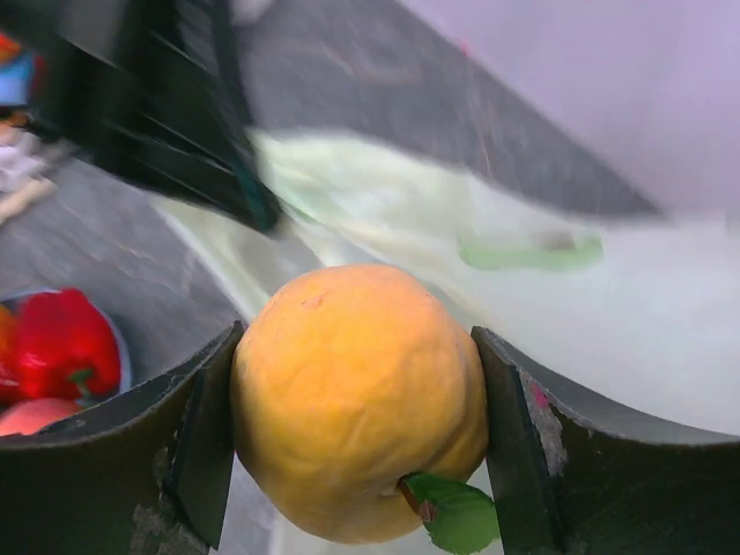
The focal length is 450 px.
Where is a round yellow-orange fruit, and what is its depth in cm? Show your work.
Location: (347, 347)
Edge pixels: (264, 492), (446, 311)
Apparent size = √((446 − 264)² + (492 − 311)²) = 257 px
True size ≈ 6.8 cm
Distance = focal length × true size / apparent size = 450 × 6.8 / 257 = 11.9 cm
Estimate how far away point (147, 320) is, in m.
0.427
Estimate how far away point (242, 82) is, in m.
0.188
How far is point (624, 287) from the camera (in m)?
0.410
